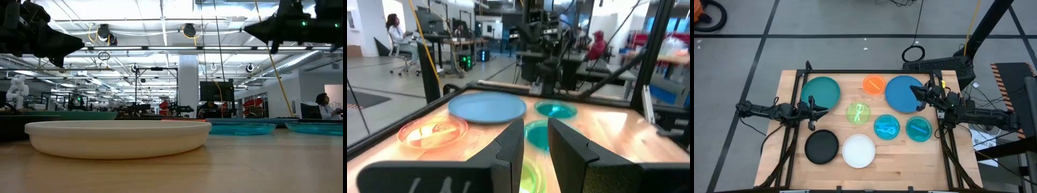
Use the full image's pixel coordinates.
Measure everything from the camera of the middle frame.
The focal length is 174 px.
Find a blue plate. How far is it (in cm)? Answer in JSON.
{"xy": [488, 107], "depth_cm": 60.3}
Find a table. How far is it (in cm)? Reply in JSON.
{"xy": [609, 126], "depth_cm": 56.1}
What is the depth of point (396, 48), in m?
4.033
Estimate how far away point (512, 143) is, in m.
0.071
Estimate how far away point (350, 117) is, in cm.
209.8
